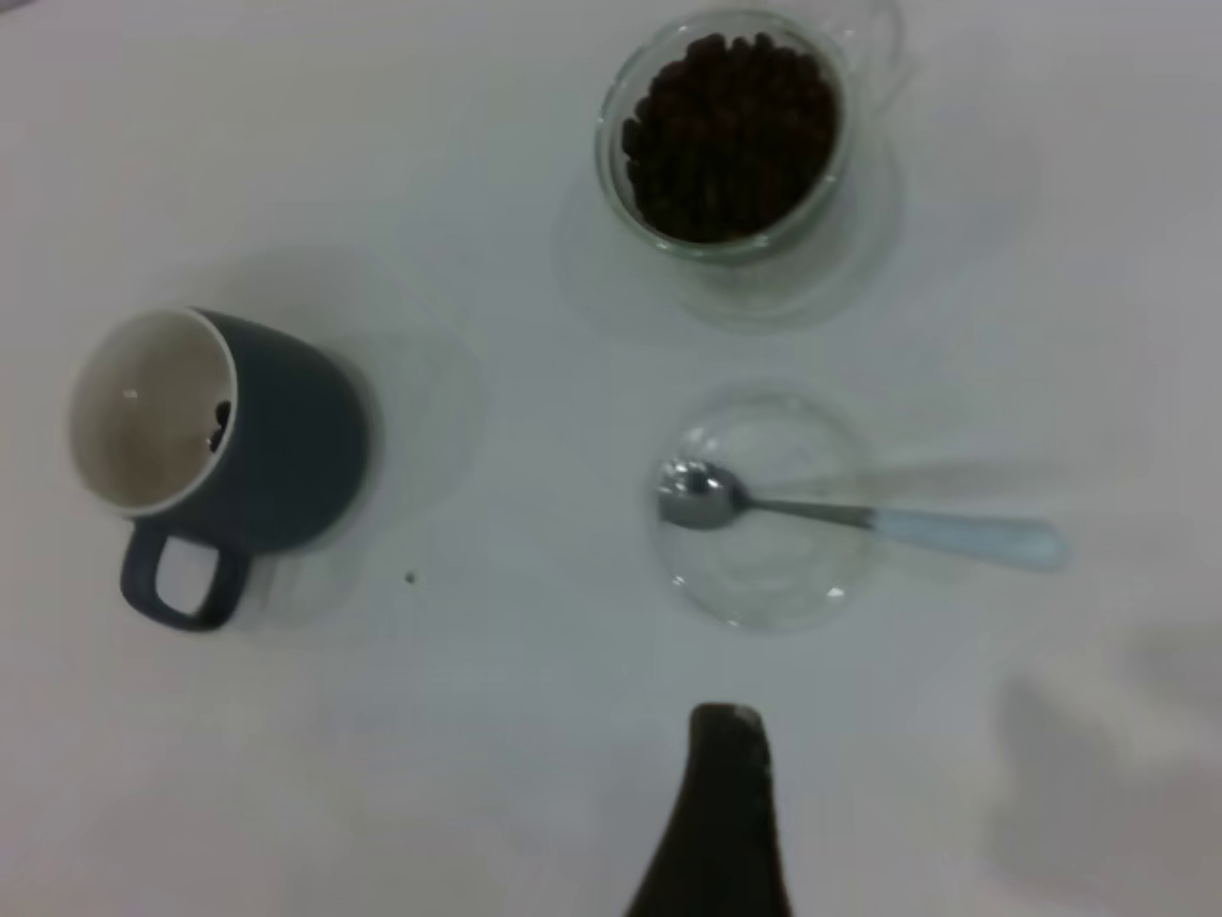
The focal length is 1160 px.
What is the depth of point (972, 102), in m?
0.434
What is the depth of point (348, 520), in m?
0.489
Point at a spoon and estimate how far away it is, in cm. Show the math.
Pixel: (701, 497)
Endpoints: (657, 489), (1067, 548)
Size in pixels = √((1067 - 657)² + (548 - 489)²) = 414 px
Actual size ≈ 14.4 cm
Depth = focal length · actual size / size in pixels = 1160 · 14.4 / 414 = 40.3 cm
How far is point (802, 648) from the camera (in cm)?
41.3
